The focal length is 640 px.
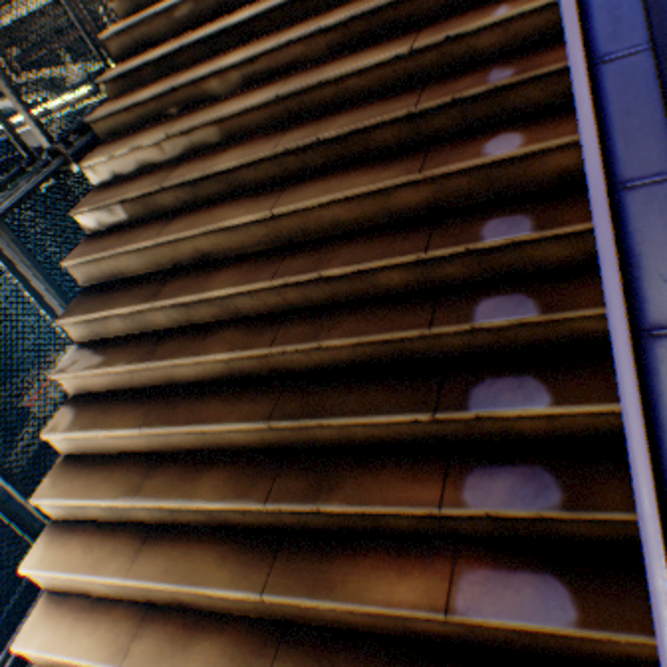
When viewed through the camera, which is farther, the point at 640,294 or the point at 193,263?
the point at 193,263

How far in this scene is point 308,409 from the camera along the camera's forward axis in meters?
3.65

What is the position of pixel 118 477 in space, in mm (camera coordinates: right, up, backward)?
(-1418, -911, -4403)

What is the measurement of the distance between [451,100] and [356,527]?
7.80 feet

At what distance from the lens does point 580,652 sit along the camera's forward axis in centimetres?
291

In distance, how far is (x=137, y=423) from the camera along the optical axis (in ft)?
14.1

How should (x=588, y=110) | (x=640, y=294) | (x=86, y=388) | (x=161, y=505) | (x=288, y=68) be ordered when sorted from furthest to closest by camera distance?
(x=86, y=388) > (x=288, y=68) > (x=161, y=505) > (x=588, y=110) > (x=640, y=294)

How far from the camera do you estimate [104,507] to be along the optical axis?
14.4ft

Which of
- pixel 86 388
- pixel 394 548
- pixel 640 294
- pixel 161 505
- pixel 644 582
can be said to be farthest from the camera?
pixel 86 388

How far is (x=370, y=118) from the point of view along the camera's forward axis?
12.2 ft

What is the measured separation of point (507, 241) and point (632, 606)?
1.63 m

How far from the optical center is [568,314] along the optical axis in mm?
2953

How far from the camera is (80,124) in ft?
17.6

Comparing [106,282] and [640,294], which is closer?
[640,294]

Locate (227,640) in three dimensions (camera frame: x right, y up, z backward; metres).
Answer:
(-0.58, -1.65, -3.80)

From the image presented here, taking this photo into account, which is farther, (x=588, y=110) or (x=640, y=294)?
(x=588, y=110)

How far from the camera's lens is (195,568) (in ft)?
12.7

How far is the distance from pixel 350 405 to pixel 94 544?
211cm

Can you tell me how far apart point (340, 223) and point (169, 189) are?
149 centimetres

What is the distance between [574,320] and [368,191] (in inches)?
53.1

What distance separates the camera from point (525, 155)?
3178 millimetres

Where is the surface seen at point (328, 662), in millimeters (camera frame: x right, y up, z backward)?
(-20, -1595, -3442)

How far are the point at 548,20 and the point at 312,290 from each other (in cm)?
205
